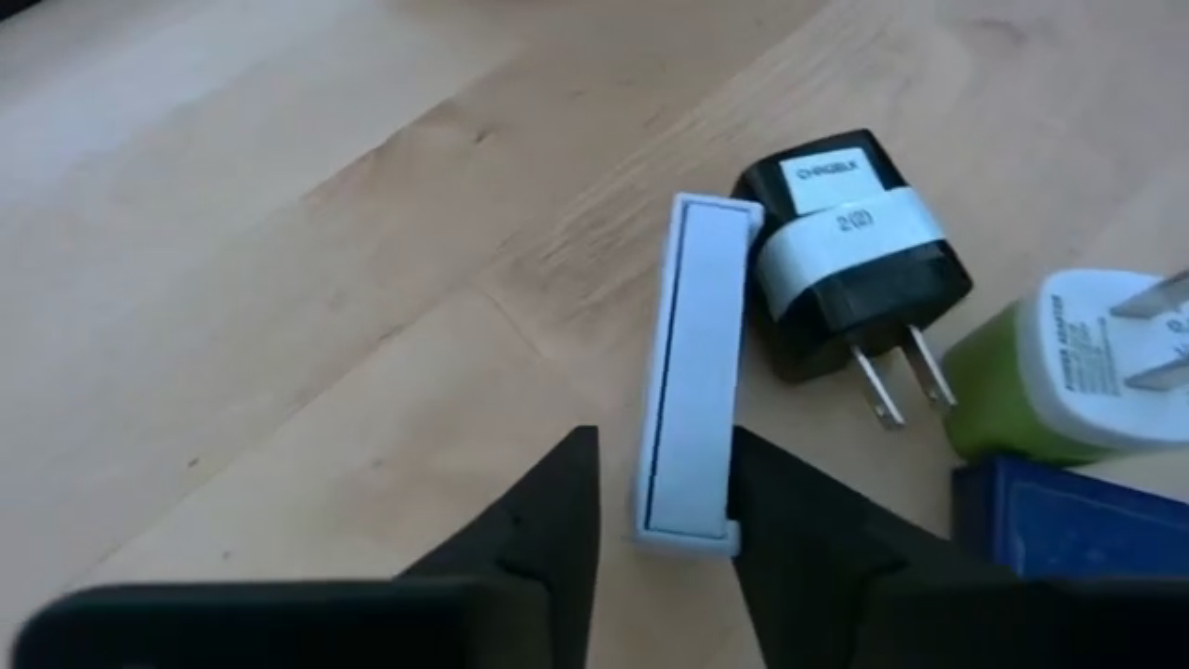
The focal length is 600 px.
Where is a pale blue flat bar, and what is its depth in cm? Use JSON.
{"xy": [692, 354], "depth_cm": 9.6}
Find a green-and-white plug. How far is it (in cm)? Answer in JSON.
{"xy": [1069, 363], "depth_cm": 9.7}
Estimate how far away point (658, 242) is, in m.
0.146
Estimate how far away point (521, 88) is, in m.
0.164
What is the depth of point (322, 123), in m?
0.161
